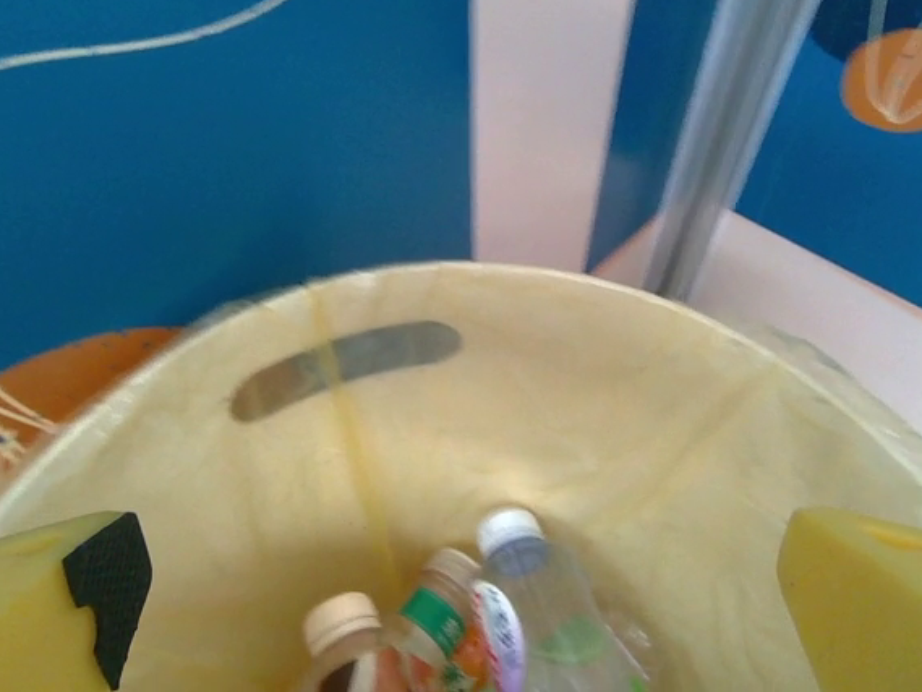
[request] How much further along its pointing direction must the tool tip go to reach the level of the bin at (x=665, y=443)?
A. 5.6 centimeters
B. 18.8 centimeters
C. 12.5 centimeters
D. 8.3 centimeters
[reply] C. 12.5 centimeters
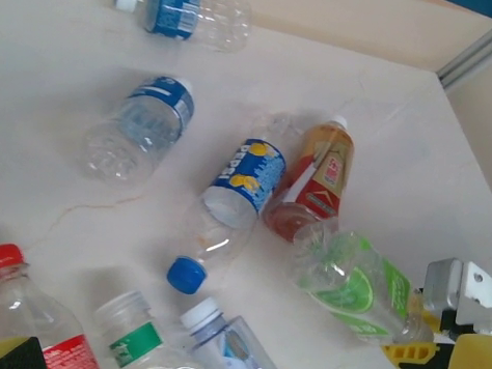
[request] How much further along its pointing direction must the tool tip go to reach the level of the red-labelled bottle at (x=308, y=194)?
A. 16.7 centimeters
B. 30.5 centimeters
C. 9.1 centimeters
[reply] B. 30.5 centimeters
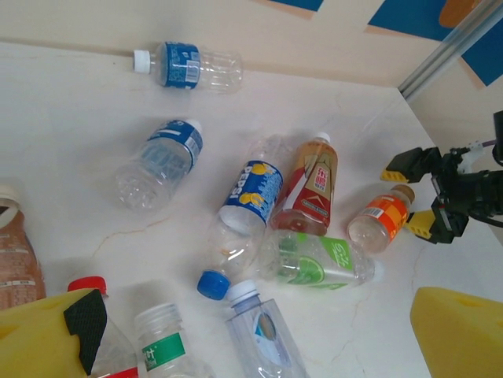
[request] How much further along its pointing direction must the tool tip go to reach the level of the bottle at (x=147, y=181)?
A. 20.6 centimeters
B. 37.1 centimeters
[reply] A. 20.6 centimeters
